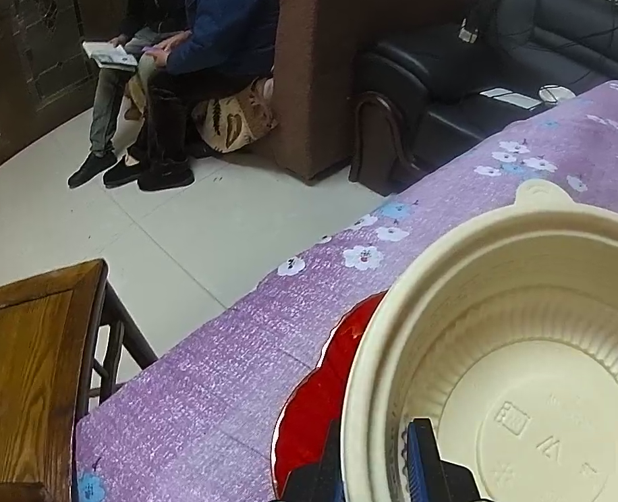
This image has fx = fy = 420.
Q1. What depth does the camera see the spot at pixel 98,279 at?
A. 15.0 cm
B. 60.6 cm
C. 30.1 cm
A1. B

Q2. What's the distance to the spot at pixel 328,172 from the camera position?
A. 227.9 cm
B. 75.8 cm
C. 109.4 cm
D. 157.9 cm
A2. D

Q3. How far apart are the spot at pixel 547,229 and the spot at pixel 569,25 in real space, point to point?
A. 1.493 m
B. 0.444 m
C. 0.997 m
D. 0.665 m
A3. A

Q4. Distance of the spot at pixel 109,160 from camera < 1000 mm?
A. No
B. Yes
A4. A

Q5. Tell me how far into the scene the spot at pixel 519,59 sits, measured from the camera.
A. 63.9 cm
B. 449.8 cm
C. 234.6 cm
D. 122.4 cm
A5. D

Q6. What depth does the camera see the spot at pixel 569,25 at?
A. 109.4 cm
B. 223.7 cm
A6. A

